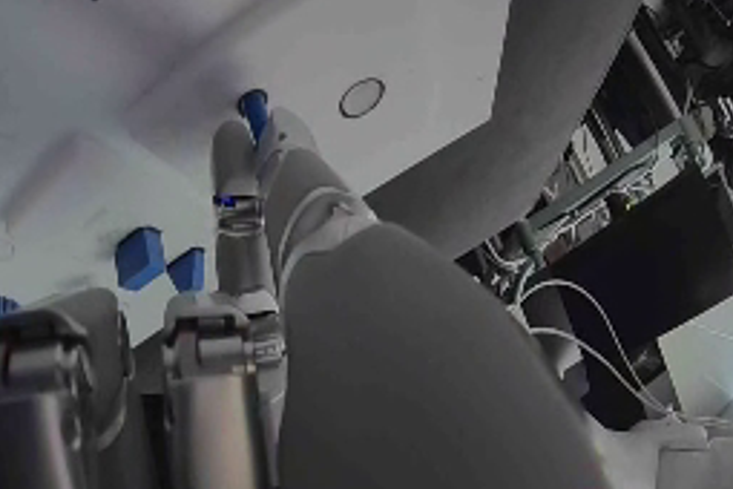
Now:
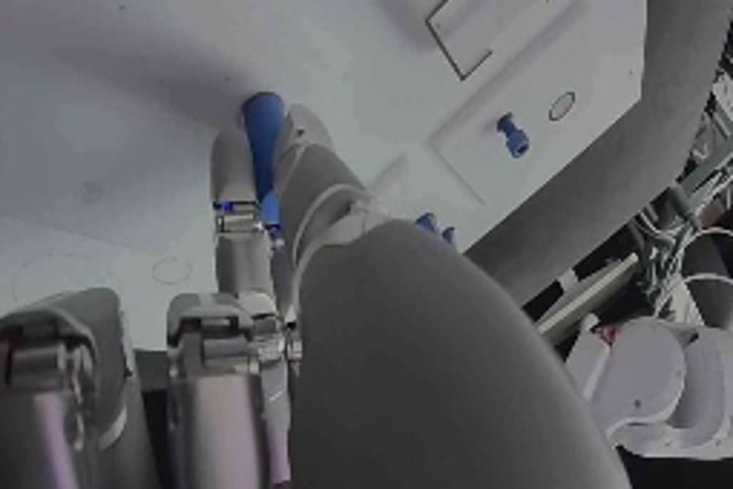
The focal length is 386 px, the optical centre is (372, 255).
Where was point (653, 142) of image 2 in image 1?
[502, 175]
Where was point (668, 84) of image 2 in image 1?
[527, 112]
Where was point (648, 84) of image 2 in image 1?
[501, 106]
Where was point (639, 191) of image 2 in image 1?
[484, 223]
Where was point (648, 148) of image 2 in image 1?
[495, 180]
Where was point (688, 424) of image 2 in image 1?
out of view
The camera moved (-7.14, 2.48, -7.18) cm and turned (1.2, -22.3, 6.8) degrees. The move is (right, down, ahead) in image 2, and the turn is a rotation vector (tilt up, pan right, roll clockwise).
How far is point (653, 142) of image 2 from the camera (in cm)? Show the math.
Match in image 1: (502, 175)
Lens distortion: too large to triangulate
Estimated depth ≈ 39.9 cm
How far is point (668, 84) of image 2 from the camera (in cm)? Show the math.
Match in image 1: (527, 112)
Lens distortion: too large to triangulate
Estimated depth ≈ 30.3 cm
